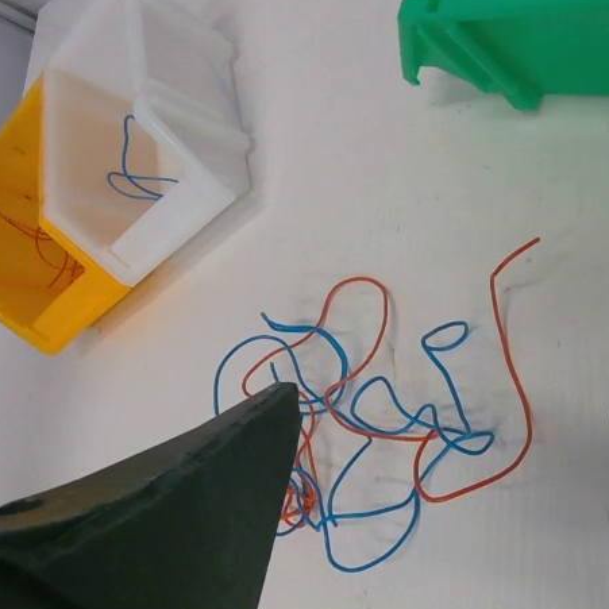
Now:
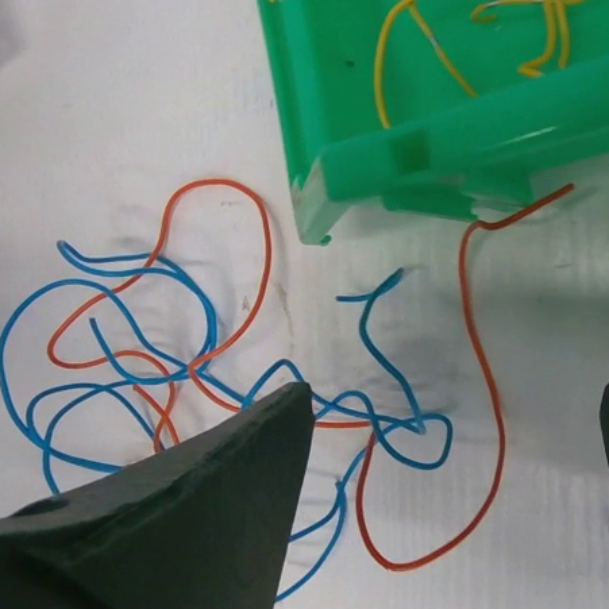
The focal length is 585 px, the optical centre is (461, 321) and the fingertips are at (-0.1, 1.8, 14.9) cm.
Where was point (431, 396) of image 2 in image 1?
[484, 417]
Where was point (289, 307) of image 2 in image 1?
[395, 359]
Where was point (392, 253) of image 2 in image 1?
[461, 317]
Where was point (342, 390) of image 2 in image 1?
[423, 415]
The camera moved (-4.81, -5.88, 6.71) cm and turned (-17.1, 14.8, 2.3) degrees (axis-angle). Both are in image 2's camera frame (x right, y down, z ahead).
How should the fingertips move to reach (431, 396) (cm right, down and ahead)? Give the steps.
Match in image 1: (484, 417)
Lens distortion: small
Corrected for the turn = (484, 417) rotated by (17.1, -14.8, -2.3) degrees = (330, 242)
Disparity in y = 242 - 396 = -154 px
Pixels from centre = 242 - 321 = -79 px
Depth = (focal length · move down - pixels from centre · move ahead) / disparity = (585 · (-5.88) - (-79) · 6.71) / (-154) = (-3439.8 - (-530.09)) / (-154) = -2909.71 / (-154) = 18.9 cm
Right of the camera = (x - centre x) · depth / focal length = (431 - 461) · 18.9 / 585 = -1.0 cm
Down from the camera = (y - centre y) · depth / focal length = (396 - 321) · 18.9 / 585 = 2.4 cm
Offset = (right, down, depth) - fingertips = (-1.0, 2.4, 18.9) - (-0.1, 1.8, 14.9) = (-0.9, 0.6, 4.0) cm
Between the fingers? no
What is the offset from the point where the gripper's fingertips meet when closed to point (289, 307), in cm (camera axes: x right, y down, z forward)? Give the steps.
Match in image 1: (395, 359)
Lens distortion: small
Corrected for the turn = (395, 359) rotated by (17.1, -14.8, -2.3) degrees = (227, 184)
Disparity in y = 184 - 307 = -123 px
Pixels from centre = 184 - 321 = -137 px
Depth = (focal length · move down - pixels from centre · move ahead) / disparity = (585 · (-5.88) - (-137) · 6.71) / (-123) = (-3439.8 - (-919.27)) / (-123) = -2520.53 / (-123) = 20.5 cm
Right of the camera = (x - centre x) · depth / focal length = (289 - 461) · 20.5 / 585 = -6.0 cm
Down from the camera = (y - centre y) · depth / focal length = (307 - 321) · 20.5 / 585 = -0.5 cm
Offset = (right, down, depth) - fingertips = (-6.0, -0.5, 20.5) - (-0.1, 1.8, 14.9) = (-5.9, -2.3, 5.6) cm
Between the fingers? no
